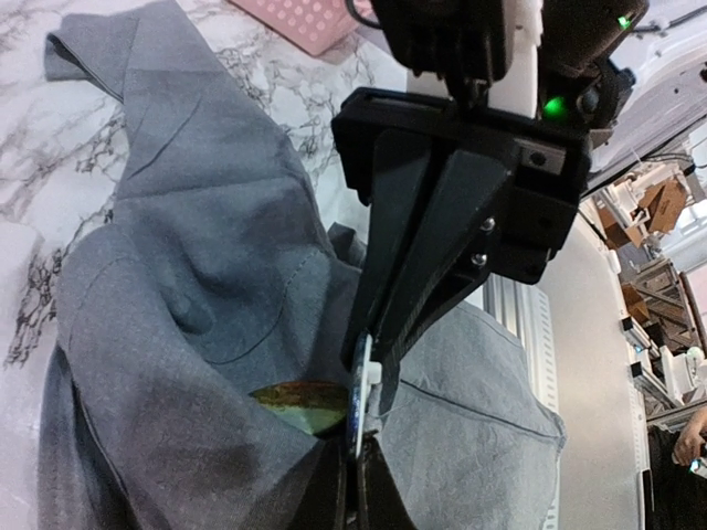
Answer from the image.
Query: From where this photo was taken, how far away is the spot at pixel <235, 230> in mm? A rough figure will do.
Result: 197 millimeters
Query: Tell me which of the spot at pixel <628, 287> and the spot at pixel <147, 437> sits nearer to the lens.
Result: the spot at pixel <147, 437>
Query: Find the distance between the spot at pixel <422, 516> and the spot at pixel <319, 371>. In mm, please. A rough figure will do.
Result: 132 millimeters
Query: How far apart are the spot at pixel <235, 230> and the spot at pixel <188, 103> in real space, point to point in mm? A rough figure will do.
Result: 114 millimeters
Query: Please report the distance between the lens and the spot at pixel <422, 516>. In mm, please. A rough figure will do.
Result: 205 millimeters
Query: Can you estimate how far the spot at pixel <628, 287> is from the spot at pixel <34, 168> in mm? A rough figure will do.
Result: 3486 millimeters
Query: between the spot at pixel <188, 103> and the spot at pixel <34, 168> which is further from camera
Result: the spot at pixel <188, 103>
Query: How far back from the lens is the spot at pixel <319, 371> in mm? A rough figure will do.
Result: 180 millimeters
